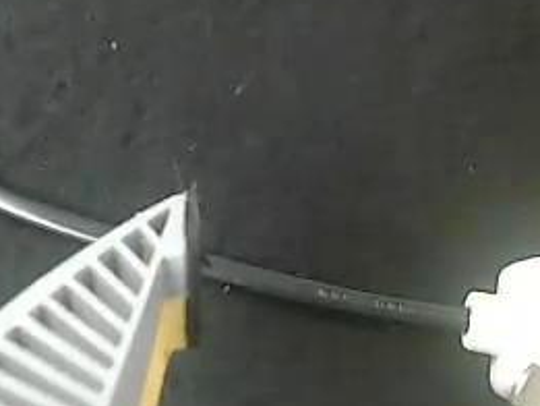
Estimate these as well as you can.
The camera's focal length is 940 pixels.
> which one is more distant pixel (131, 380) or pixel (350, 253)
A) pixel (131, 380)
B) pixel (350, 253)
B) pixel (350, 253)
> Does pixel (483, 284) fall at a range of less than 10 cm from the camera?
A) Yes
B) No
B) No
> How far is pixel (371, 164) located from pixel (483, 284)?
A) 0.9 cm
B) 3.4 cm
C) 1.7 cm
B) 3.4 cm
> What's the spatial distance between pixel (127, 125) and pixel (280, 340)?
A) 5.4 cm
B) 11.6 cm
A) 5.4 cm
